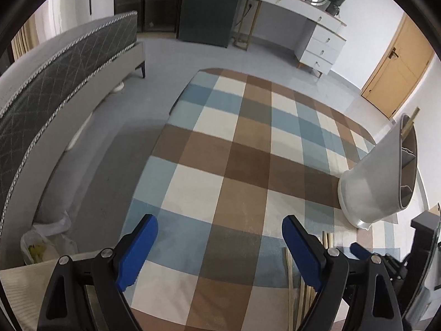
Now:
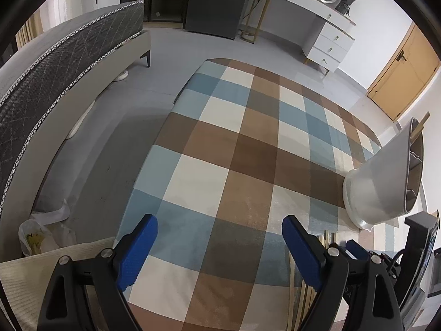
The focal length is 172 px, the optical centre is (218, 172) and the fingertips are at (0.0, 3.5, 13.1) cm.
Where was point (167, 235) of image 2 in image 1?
[165, 241]
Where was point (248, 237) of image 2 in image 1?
[245, 241]
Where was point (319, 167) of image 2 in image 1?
[313, 170]
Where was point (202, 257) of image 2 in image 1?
[201, 261]
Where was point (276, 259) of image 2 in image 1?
[273, 262]
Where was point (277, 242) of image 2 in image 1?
[273, 246]
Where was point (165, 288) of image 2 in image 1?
[165, 292]
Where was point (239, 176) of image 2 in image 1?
[234, 182]
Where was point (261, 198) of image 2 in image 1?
[256, 203]
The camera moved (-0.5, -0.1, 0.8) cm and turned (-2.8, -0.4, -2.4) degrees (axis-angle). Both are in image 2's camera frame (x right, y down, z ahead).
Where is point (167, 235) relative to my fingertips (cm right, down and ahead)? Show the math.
Match in image 1: (165, 241)
Lens distortion: small
Without the rotation = (165, 241) rotated by (2.8, 0.4, 2.4) degrees = (165, 229)
Parallax in y = 229 - 235 = -6 px, too small to triangulate
Depth: about 16.4 cm
Right of the camera: about -5.3 cm
Down from the camera: about 6.5 cm
From the fingertips = (right, down, depth) - fingertips = (-5.3, 6.5, 16.4) - (0.0, 3.5, 13.1) = (-5.3, 3.0, 3.3) cm
Between the fingers? no
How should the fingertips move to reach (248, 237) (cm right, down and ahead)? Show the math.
Match in image 1: (245, 241)
Lens distortion: small
Without the rotation = (245, 241) rotated by (2.8, 0.4, 2.4) degrees = (243, 233)
Parallax in x = 243 - 248 = -5 px, too small to triangulate
Depth: about 17.8 cm
Right of the camera: about 3.3 cm
Down from the camera: about 7.2 cm
From the fingertips = (right, down, depth) - fingertips = (3.3, 7.2, 17.8) - (0.0, 3.5, 13.1) = (3.3, 3.7, 4.7) cm
Between the fingers? no
